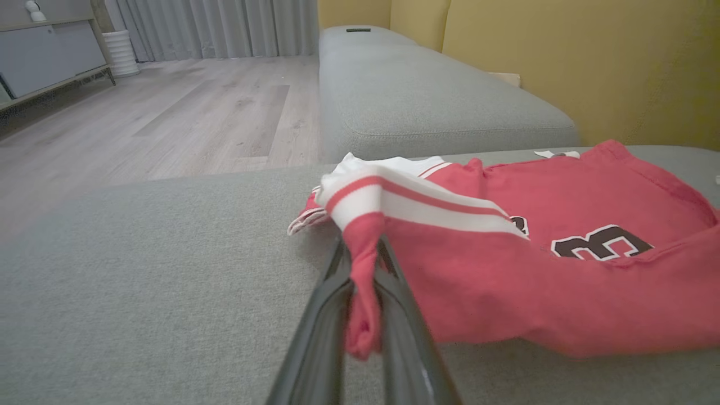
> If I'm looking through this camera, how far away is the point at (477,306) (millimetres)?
The point at (477,306) sits about 116 millimetres away.
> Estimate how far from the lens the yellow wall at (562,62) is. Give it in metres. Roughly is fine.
It's roughly 0.69 metres from the lens.
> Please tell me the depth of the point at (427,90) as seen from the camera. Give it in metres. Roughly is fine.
Estimated at 0.65 metres.
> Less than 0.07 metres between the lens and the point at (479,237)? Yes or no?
no
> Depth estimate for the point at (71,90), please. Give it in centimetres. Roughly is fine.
209 centimetres, roughly.
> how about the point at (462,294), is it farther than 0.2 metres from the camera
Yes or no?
no
